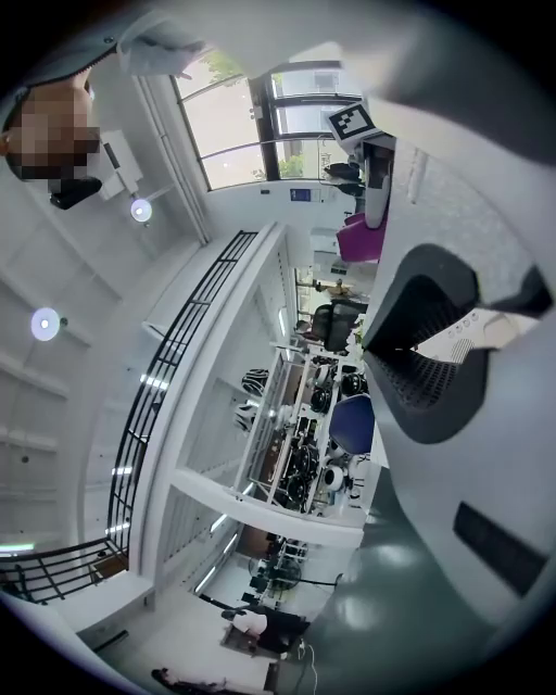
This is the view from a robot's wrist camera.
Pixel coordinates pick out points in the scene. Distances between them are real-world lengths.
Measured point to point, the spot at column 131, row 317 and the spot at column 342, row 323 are 428 centimetres apart.
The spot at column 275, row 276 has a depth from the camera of 420 centimetres.
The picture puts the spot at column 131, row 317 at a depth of 298 centimetres.
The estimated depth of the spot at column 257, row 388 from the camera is 204 centimetres.
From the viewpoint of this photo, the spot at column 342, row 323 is 137 centimetres away.
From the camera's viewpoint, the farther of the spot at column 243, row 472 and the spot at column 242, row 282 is the spot at column 242, row 282.
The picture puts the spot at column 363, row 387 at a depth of 190 centimetres.
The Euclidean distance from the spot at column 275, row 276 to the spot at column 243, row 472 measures 429 centimetres.
